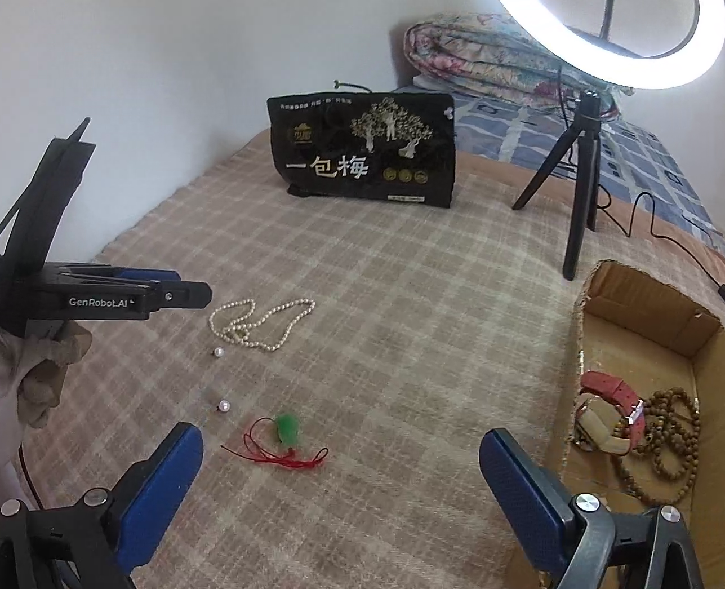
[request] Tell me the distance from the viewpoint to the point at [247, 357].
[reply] 28 centimeters.
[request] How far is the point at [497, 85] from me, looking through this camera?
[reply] 91 centimeters.
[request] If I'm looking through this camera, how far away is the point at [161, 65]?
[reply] 40 centimeters.
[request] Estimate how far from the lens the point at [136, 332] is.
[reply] 31 centimeters.
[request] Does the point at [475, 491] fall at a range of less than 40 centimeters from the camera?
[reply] Yes.
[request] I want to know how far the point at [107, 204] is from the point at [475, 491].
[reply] 59 centimeters.
